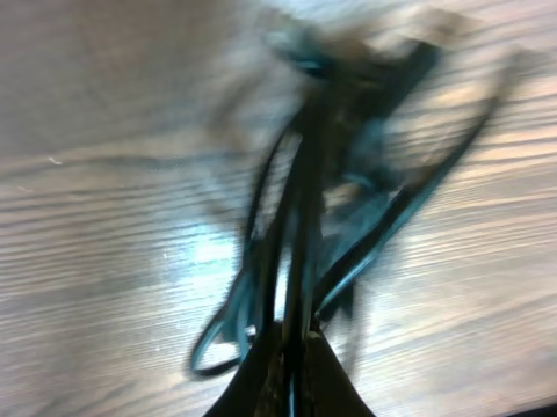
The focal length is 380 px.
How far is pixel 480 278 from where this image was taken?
0.794 ft

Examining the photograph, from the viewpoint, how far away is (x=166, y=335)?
0.229 metres

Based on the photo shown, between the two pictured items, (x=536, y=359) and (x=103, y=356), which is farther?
(x=536, y=359)

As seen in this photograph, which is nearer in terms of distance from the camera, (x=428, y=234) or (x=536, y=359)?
(x=428, y=234)

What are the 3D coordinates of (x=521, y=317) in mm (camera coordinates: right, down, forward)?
(186, 84, 276)

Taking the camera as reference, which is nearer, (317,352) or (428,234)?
(317,352)

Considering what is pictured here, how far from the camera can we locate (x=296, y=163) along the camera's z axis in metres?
0.172

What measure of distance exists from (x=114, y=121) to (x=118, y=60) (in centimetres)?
2.4

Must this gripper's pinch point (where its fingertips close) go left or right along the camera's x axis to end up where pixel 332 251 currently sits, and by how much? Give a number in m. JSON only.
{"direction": "right", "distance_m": 0.026}

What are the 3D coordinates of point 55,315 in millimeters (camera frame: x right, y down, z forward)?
(-120, 58, 207)

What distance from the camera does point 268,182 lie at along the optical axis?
0.176 meters

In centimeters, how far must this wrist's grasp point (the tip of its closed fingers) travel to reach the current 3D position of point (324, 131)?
9.9

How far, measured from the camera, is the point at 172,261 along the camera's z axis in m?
0.196

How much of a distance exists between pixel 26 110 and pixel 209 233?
0.089m

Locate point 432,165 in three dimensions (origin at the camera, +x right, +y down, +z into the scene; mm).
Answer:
(76, -22, 183)

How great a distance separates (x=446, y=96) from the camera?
0.535 ft

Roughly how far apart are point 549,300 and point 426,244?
136 mm

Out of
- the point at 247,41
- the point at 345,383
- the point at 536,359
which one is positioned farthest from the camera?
the point at 536,359

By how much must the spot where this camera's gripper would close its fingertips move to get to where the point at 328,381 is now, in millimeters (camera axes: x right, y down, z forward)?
(5, -4, -30)

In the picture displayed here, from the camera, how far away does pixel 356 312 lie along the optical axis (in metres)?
0.242

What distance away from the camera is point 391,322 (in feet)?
0.836

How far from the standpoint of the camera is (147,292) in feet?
0.677

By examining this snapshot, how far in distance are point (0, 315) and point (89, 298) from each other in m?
0.046

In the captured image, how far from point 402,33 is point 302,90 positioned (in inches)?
1.77

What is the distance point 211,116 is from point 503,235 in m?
0.184

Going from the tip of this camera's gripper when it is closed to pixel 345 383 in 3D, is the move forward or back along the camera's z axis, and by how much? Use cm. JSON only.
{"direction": "back", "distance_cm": 3.1}

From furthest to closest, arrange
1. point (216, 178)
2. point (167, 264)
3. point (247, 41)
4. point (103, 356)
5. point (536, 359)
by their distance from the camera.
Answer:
1. point (536, 359)
2. point (103, 356)
3. point (167, 264)
4. point (216, 178)
5. point (247, 41)
